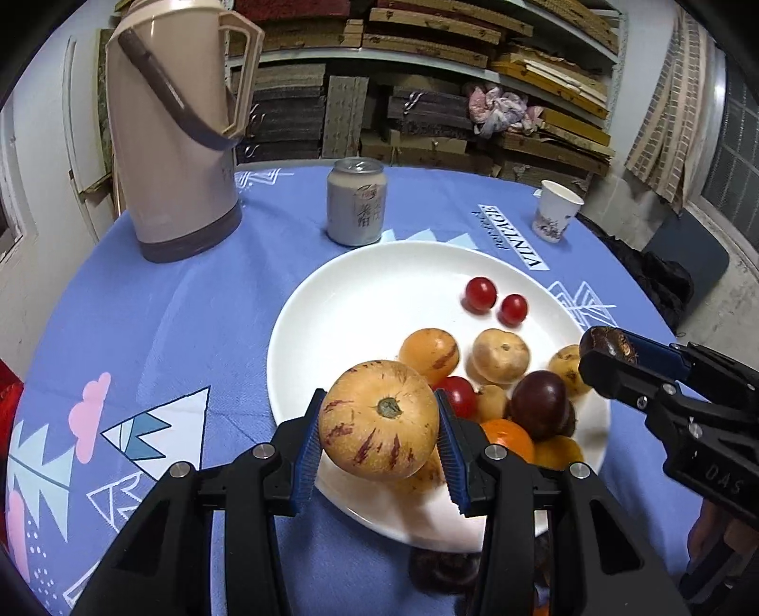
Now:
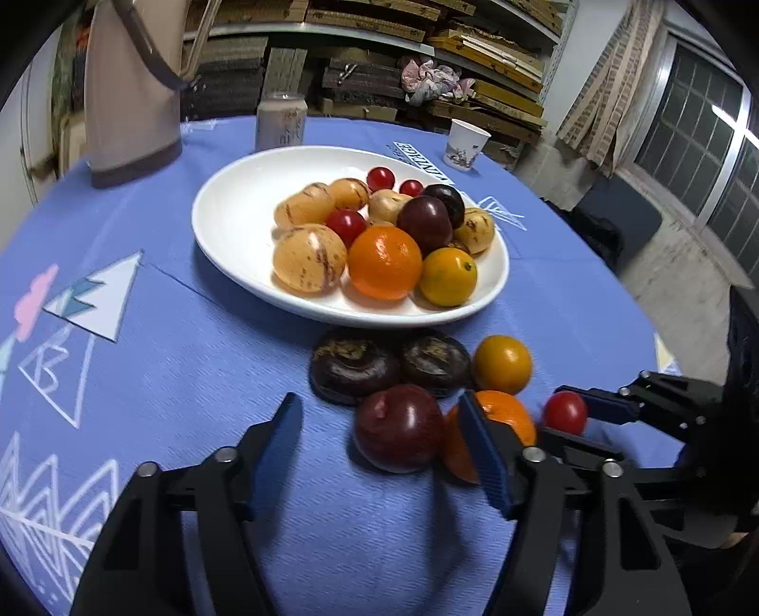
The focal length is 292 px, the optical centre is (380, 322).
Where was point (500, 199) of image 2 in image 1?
[593, 285]
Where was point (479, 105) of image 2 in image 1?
[548, 136]
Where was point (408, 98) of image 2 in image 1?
[478, 130]
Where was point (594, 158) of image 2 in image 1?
[664, 194]
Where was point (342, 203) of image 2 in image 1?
[447, 357]
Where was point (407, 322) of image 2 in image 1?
hidden
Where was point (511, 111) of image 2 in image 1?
[580, 141]
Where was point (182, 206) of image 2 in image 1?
[249, 319]
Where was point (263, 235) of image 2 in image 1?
hidden
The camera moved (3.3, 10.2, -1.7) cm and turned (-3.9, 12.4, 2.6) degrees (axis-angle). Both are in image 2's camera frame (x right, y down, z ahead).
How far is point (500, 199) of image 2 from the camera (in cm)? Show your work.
Match in image 1: (593, 285)
Lens distortion: too large to triangulate
Estimated depth ≈ 40.1 cm
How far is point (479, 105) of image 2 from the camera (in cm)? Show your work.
Match in image 1: (548, 136)
Lens distortion: too large to triangulate
Estimated depth ≈ 107.5 cm
